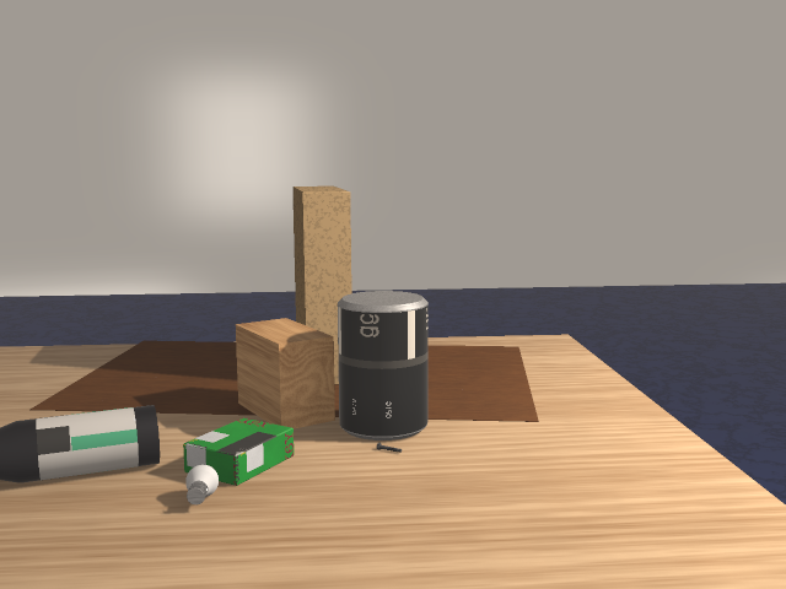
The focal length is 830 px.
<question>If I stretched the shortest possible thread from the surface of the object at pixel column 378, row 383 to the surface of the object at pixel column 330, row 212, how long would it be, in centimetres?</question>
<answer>10 centimetres</answer>
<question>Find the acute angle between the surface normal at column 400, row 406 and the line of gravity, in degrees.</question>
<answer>90°</answer>
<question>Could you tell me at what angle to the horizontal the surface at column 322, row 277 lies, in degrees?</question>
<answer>90°</answer>
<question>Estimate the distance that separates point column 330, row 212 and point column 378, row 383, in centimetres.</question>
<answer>21 centimetres</answer>
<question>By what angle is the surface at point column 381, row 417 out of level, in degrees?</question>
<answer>90°</answer>
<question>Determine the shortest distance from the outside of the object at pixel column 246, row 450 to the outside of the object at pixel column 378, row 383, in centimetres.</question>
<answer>6 centimetres</answer>
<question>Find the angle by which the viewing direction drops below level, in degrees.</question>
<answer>10°</answer>
